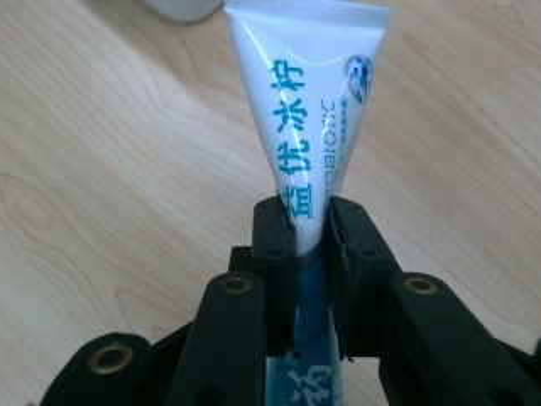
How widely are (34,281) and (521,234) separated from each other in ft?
0.881

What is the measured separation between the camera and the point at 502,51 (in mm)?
223

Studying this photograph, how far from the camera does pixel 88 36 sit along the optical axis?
0.766ft

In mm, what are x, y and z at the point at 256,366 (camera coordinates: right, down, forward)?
(-2, 23, 52)

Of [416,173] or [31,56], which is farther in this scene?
[31,56]

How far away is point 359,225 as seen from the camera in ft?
0.289

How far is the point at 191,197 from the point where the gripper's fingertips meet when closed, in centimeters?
10.9

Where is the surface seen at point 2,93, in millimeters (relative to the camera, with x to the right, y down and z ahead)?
(-163, -67, 224)

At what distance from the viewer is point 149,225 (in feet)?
0.668

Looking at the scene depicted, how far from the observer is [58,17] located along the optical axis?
9.30 inches

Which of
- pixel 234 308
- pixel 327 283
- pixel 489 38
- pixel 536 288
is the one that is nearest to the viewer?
pixel 234 308

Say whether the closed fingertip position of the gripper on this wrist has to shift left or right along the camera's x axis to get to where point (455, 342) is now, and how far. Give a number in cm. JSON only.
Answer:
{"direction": "right", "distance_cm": 1.8}

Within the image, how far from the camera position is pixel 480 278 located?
198 mm

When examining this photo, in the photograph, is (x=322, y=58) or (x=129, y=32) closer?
(x=322, y=58)

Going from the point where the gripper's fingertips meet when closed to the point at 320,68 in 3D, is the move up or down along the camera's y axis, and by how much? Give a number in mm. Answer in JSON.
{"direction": "up", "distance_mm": 36}

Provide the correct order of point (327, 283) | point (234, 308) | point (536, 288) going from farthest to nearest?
1. point (536, 288)
2. point (327, 283)
3. point (234, 308)

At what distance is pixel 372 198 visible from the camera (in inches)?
8.14

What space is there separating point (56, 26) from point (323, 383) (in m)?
0.262

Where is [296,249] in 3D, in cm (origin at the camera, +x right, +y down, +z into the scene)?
(0.7, 1.2, 9.2)

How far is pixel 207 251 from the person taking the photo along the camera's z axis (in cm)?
20.2

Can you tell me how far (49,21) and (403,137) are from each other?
0.234 m

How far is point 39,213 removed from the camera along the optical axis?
0.205 meters

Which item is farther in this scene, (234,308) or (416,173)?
(416,173)

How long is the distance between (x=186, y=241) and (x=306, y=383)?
0.127 meters

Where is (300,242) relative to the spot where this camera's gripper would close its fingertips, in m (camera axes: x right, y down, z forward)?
(-0.002, 0.003, -0.020)

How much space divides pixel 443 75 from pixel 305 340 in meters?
0.195

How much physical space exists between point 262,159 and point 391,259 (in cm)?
14.4
